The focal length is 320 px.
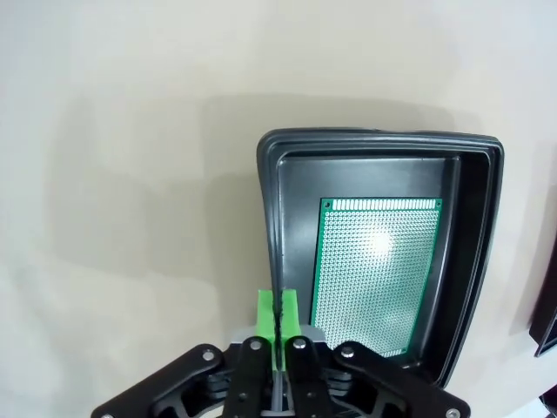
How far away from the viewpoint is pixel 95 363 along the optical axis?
179mm

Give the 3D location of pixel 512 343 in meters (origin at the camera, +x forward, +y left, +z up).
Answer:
(0.240, -0.242, -0.136)

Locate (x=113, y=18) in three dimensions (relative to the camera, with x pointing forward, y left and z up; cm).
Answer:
(12.4, 8.6, 10.1)

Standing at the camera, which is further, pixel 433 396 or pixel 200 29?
pixel 200 29

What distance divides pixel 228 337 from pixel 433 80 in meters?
0.199

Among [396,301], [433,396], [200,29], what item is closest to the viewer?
[433,396]

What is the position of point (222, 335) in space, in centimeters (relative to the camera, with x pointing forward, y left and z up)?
(18.3, 3.5, -7.7)

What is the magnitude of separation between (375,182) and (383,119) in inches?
1.37

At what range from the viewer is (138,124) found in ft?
0.469

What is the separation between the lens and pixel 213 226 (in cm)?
16.3

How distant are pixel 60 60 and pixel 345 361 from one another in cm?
19.5

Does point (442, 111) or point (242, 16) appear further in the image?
point (442, 111)

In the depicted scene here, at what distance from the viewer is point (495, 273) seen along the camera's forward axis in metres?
0.204

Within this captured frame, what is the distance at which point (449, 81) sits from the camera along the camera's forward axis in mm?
156

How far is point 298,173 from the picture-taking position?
0.153 m

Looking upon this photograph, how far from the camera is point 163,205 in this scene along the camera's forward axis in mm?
156

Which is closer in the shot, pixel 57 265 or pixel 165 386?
pixel 165 386

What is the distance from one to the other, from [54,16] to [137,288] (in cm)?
16.9

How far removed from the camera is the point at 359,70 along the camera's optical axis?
14.9 centimetres

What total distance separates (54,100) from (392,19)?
0.626 ft

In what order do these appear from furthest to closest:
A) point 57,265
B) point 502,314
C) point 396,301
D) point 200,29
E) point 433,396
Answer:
point 502,314 > point 396,301 > point 57,265 > point 200,29 > point 433,396

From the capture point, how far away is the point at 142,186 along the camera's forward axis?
0.152 meters

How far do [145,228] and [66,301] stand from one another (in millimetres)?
82
